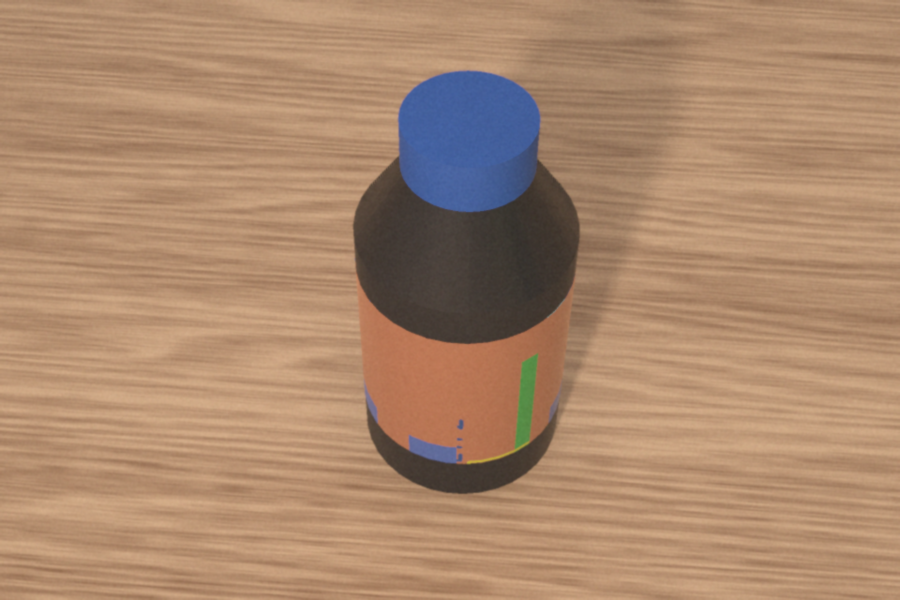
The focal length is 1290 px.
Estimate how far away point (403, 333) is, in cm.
29.3
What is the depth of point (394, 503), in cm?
33.8
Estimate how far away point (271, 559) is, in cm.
32.7
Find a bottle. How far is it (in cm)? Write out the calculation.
Pixel: (465, 288)
Endpoints: (357, 288), (574, 275)
Apparent size = sqrt((574 - 357)**2 + (288 - 275)**2) = 217 px
Actual size ~ 5.0 cm
Distance = focal length * actual size / apparent size = 1290 * 5.0 / 217 = 29.7 cm
